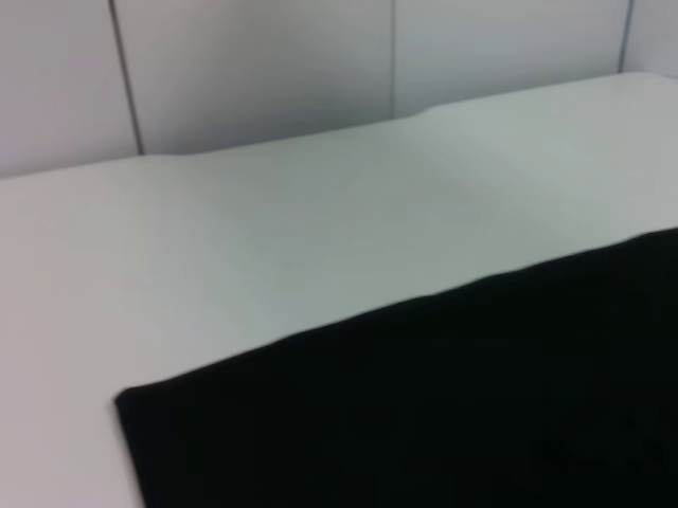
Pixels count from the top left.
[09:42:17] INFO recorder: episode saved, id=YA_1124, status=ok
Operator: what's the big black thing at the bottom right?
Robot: it looks like a piece of black fabric lying flat.
Operator: Which one is closer to the lens, the spot located at <445, 402> or the pale panelled wall located at <266, 64>, in this image?
Robot: The spot located at <445, 402>
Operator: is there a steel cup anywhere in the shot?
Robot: no, there's no cup in view.
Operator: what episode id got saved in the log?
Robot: YA_1124
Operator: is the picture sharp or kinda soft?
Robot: soft and a bit blurry
